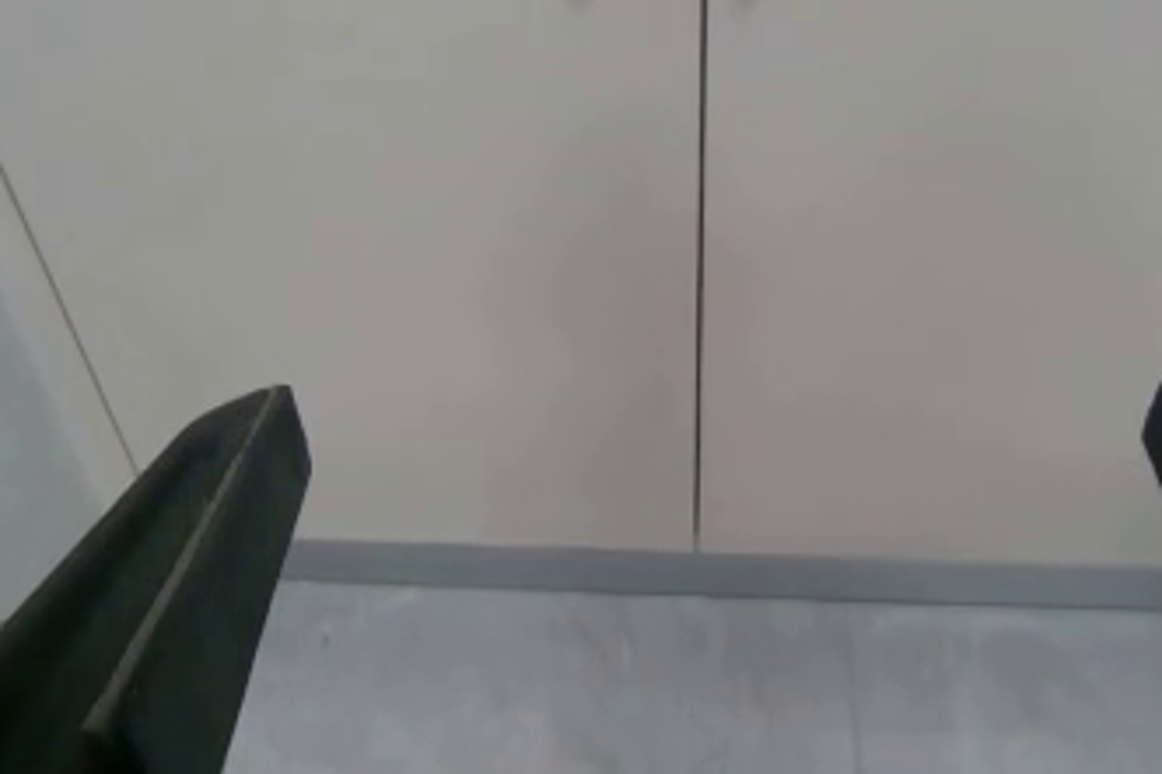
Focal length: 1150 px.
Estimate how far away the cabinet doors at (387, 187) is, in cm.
69.0
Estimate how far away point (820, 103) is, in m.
0.628
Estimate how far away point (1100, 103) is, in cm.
61.7
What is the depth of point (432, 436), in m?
0.816
